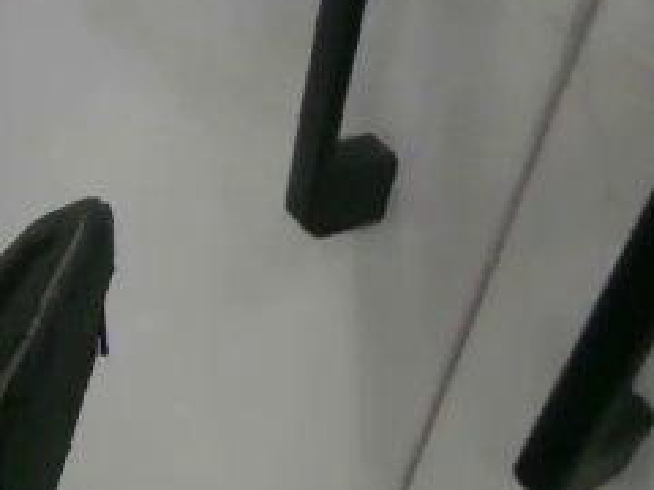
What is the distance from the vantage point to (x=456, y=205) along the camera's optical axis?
0.171 m

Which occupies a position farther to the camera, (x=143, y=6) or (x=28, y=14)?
(x=28, y=14)

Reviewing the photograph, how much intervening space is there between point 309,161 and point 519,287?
49mm

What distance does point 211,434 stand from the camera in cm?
28.9

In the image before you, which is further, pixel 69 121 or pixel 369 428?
pixel 69 121

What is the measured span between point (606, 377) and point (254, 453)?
15.5cm

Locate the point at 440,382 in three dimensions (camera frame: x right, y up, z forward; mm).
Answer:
(25, -29, 190)

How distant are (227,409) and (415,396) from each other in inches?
3.67

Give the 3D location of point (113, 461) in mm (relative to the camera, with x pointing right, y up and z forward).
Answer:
(-90, -92, 383)

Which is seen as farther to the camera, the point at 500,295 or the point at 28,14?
the point at 28,14

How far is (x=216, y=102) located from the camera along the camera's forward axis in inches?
9.18

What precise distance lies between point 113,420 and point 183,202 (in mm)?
142

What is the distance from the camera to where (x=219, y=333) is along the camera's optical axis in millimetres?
266

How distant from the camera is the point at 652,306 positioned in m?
0.124

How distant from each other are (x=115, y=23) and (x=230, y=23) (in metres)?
0.065

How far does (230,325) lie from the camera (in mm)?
258

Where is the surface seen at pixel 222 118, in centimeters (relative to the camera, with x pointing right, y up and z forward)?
(-2.7, 3.3, 23.3)

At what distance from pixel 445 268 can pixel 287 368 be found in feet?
0.244

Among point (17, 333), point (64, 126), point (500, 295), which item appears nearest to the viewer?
point (17, 333)

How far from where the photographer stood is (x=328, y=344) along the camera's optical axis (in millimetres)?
219

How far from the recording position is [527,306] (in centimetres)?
16.5

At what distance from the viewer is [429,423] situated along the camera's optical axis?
0.644 feet

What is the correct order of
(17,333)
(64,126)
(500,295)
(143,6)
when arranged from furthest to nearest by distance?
(64,126)
(143,6)
(500,295)
(17,333)
